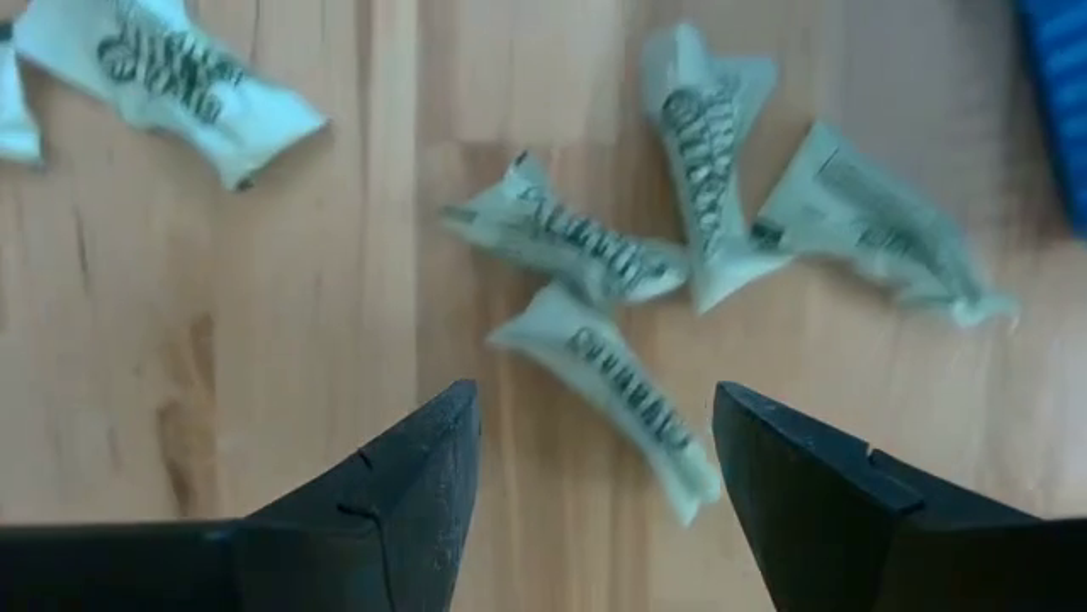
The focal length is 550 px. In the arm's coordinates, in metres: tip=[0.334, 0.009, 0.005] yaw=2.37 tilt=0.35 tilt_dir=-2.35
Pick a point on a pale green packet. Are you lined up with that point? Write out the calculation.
Pale green packet: pixel (843, 213)
Where the gripper would land: (603, 396)
Offset right in the image ≈ 0.052 m
Offset up in the image ≈ 0.040 m
Image right, in the arm's axes = (cos(yaw), sin(yaw)) = (cos(2.37), sin(2.37)) = (-0.717, 0.697)
Image up, in the arm's axes = (-sin(yaw), cos(yaw)) = (-0.697, -0.717)
Move = offset right × image right + offset up × image up = 0.052 × (-0.717, 0.697) + 0.040 × (-0.697, -0.717) = (-0.065, 0.008) m
Target = tip + move = (0.334, 0.009) + (-0.065, 0.008) = (0.269, 0.017) m
Distance to move = √((-0.065)² + 0.008²) = 0.065 m
Lined up (within 0.02 m)? 0.065 ≥ 0.02, so no
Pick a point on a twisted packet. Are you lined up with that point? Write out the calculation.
Twisted packet: pixel (704, 92)
Where the gripper would land: (603, 396)
Offset right in the image ≈ 0.021 m
Offset up in the image ≈ 0.063 m
Image right, in the arm's axes = (cos(yaw), sin(yaw)) = (cos(2.37), sin(2.37)) = (-0.717, 0.697)
Image up, in the arm's axes = (-sin(yaw), cos(yaw)) = (-0.697, -0.717)
Move = offset right × image right + offset up × image up = 0.021 × (-0.717, 0.697) + 0.063 × (-0.697, -0.717) = (-0.059, -0.031) m
Target = tip + move = (0.334, 0.009) + (-0.059, -0.031) = (0.275, -0.022) m
Distance to move = √((-0.059)² + (-0.031)²) = 0.067 m
Lined up (within 0.02 m)? 0.067 ≥ 0.02, so no
